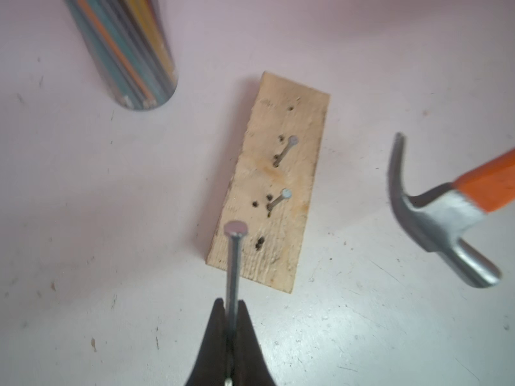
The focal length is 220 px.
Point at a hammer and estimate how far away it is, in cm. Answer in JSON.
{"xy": [436, 216], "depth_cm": 14.6}
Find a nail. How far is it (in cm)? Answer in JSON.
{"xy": [292, 140], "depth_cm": 19.8}
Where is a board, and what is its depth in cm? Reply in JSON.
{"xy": [290, 107], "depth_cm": 23.3}
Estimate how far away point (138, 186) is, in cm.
23.4
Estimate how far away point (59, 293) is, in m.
0.202
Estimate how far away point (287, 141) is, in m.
0.221
